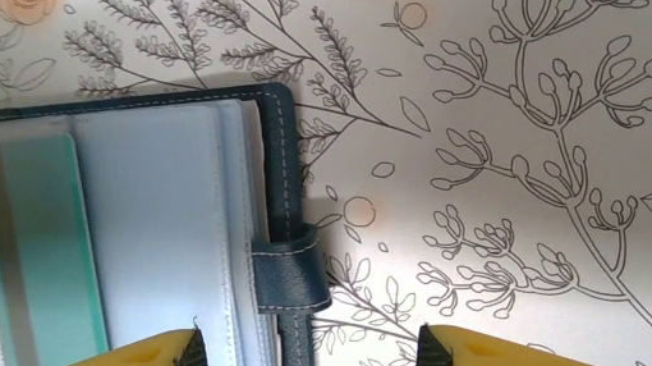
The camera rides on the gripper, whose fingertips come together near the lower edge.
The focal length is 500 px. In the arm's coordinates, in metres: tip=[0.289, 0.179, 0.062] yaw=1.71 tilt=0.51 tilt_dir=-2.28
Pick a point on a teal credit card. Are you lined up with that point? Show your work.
Teal credit card: at (26, 182)
Spot straight below the gripper: (373, 275)
Error right in the image ≈ -0.117 m
Error up in the image ≈ 0.024 m
Image right, in the arm's axes = (cos(yaw), sin(yaw)) = (cos(1.71), sin(1.71)) = (-0.139, 0.990)
Image up, in the arm's axes = (-sin(yaw), cos(yaw)) = (-0.990, -0.139)
Move = error right · image right + error up · image up = -0.117 · (-0.139, 0.990) + 0.024 · (-0.990, -0.139) = (-0.007, -0.119) m
Goal = tip + move = (0.289, 0.179) + (-0.007, -0.119) = (0.282, 0.060) m
Length of the move = √((-0.007)² + (-0.119)²) = 0.119 m
Lined up (within 0.02 m)? 0.119 ≥ 0.02, so no
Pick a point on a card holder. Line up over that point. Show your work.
Card holder: at (287, 259)
Spot straight below the gripper: (373, 275)
Error right in the image ≈ -0.021 m
Error up in the image ≈ 0.006 m
Image right, in the arm's axes = (cos(yaw), sin(yaw)) = (cos(1.71), sin(1.71)) = (-0.139, 0.990)
Image up, in the arm's axes = (-sin(yaw), cos(yaw)) = (-0.990, -0.139)
Move = error right · image right + error up · image up = -0.021 · (-0.139, 0.990) + 0.006 · (-0.990, -0.139) = (-0.003, -0.022) m
Goal = tip + move = (0.289, 0.179) + (-0.003, -0.022) = (0.286, 0.157) m
Length of the move = √((-0.003)² + (-0.022)²) = 0.022 m
Lined up already (within 0.02 m)? 0.022 ≥ 0.02, so no
